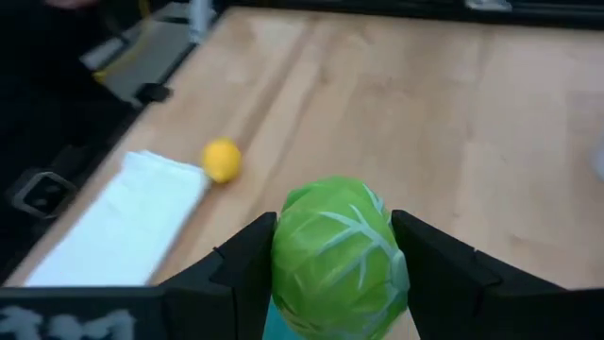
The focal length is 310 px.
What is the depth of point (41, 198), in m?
0.339
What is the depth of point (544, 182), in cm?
29.0
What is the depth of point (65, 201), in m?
0.361
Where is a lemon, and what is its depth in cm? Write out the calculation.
Pixel: (221, 155)
Endpoints: (211, 143), (232, 178)
Size in the image = sqrt((232 - 211)**2 + (178 - 143)**2) = 41 px
Real size ~ 4.5 cm
Depth = focal length * real size / size in the image = 310 * 4.5 / 41 = 34.0 cm
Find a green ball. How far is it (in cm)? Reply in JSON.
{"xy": [341, 278], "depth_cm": 7.4}
